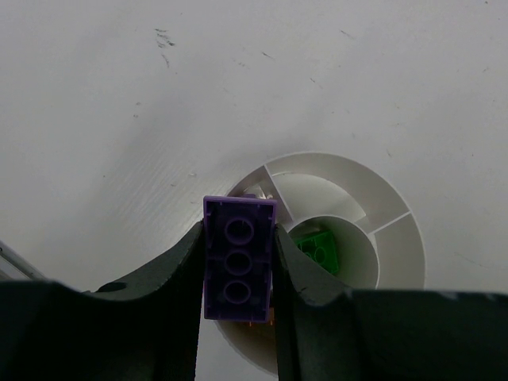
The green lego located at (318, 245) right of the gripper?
yes
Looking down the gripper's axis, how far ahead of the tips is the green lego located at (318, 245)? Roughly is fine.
around 4 centimeters
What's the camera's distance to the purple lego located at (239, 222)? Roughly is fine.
around 14 centimeters
